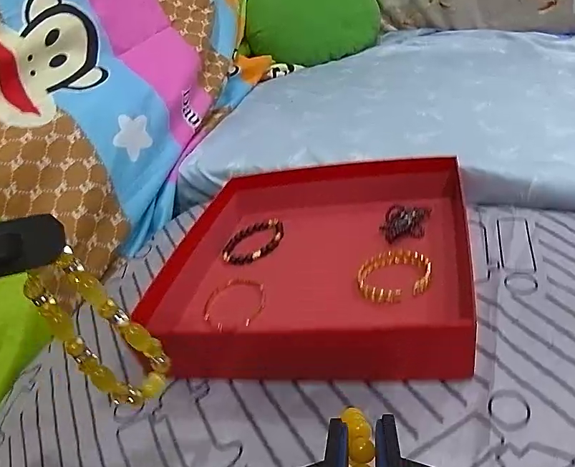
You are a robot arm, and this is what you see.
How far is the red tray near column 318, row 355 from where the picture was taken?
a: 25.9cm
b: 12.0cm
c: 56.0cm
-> a
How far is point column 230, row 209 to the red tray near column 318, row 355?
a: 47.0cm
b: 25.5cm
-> b
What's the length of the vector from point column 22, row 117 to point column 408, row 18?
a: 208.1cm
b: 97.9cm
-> b
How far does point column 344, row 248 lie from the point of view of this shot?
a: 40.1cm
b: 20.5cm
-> a
